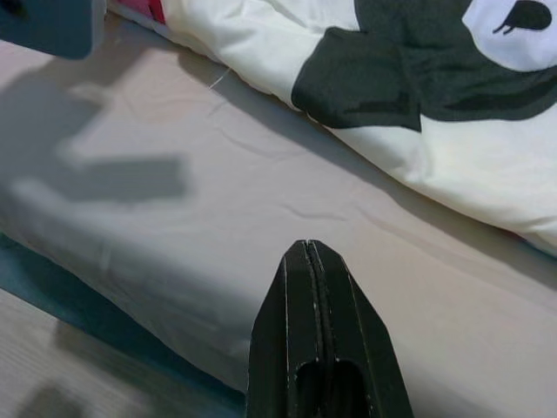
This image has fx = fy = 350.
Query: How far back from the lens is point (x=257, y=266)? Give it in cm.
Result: 17.1 cm
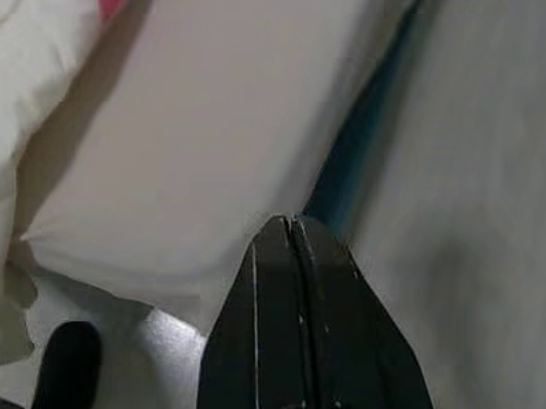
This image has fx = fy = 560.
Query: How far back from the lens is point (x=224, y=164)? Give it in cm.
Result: 34.4 cm
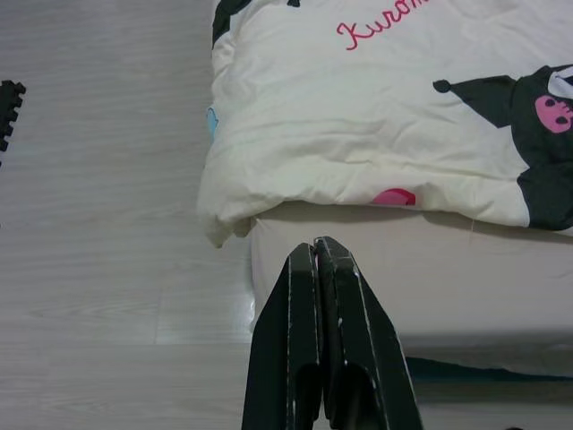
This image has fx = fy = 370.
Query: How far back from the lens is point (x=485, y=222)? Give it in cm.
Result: 37.8 cm
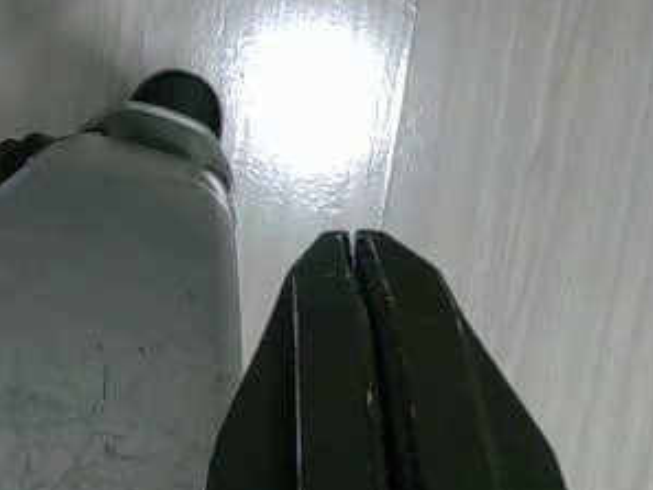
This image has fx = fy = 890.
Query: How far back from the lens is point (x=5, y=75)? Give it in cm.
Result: 59.2 cm
